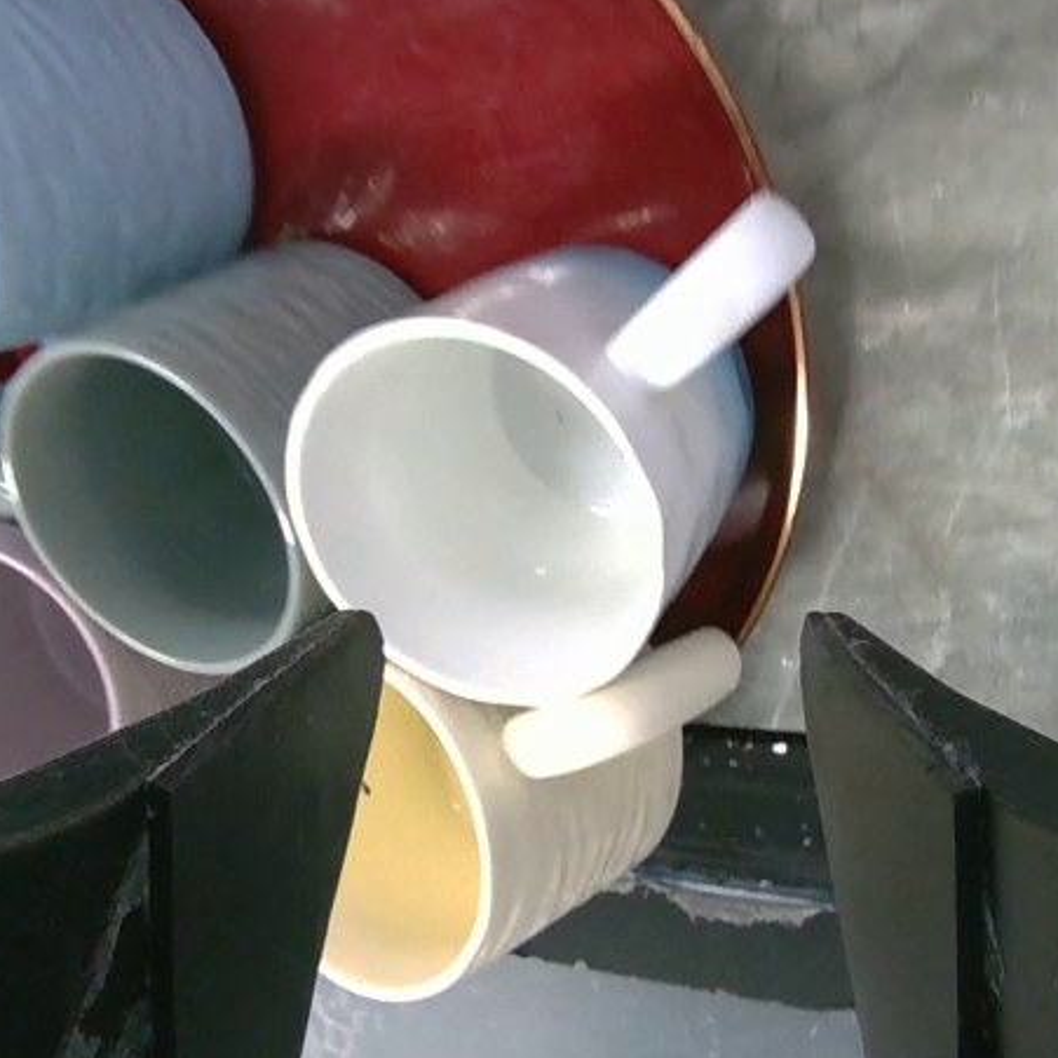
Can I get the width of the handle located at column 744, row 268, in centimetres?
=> 1.6 centimetres
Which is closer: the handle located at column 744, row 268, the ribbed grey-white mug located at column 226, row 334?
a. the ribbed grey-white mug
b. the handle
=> b
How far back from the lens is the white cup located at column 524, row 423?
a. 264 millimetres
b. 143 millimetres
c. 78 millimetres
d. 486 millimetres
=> a
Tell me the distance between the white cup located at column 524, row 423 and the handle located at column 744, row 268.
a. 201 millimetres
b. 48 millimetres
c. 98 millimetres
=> c
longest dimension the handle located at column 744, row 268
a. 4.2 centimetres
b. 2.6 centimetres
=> a
